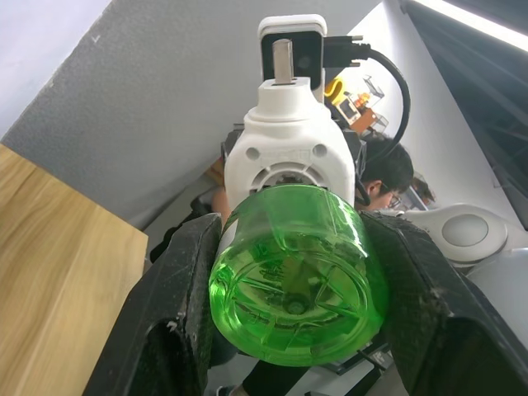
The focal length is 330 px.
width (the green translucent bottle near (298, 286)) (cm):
4
